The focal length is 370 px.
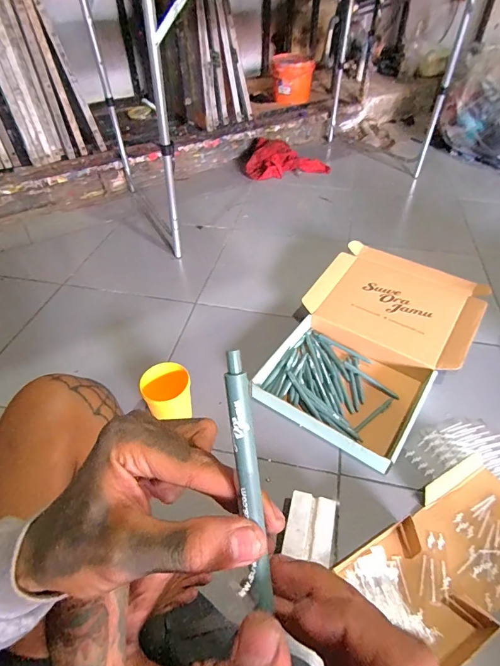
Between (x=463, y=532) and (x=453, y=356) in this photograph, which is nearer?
(x=463, y=532)

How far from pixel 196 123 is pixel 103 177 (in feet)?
1.523

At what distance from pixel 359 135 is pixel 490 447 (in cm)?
158.9

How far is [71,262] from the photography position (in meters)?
1.097

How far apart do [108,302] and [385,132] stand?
5.284ft

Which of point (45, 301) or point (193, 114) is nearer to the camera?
point (45, 301)

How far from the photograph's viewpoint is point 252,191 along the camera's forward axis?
1429mm

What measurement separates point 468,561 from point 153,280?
939 mm

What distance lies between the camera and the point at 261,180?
1.485 m

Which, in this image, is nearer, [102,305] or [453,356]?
[453,356]

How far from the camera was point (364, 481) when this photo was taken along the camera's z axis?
663mm

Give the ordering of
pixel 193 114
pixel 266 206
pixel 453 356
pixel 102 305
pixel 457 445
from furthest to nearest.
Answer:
pixel 193 114
pixel 266 206
pixel 102 305
pixel 453 356
pixel 457 445

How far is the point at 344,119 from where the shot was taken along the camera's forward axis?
5.799ft

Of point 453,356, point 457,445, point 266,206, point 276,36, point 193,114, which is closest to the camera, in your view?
point 457,445

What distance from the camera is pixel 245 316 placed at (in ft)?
3.203

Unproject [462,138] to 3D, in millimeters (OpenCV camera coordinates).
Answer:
(909, -831, 1569)

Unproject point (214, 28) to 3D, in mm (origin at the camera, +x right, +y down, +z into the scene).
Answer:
(-128, -1099, 1321)

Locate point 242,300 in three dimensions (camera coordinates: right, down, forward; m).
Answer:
(-0.020, -0.088, 0.996)

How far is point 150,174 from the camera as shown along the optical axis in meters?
1.448

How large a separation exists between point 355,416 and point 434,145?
149.5 centimetres

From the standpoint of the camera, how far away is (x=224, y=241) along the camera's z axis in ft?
3.882

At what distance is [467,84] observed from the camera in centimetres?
144.8

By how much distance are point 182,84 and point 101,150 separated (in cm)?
45.0
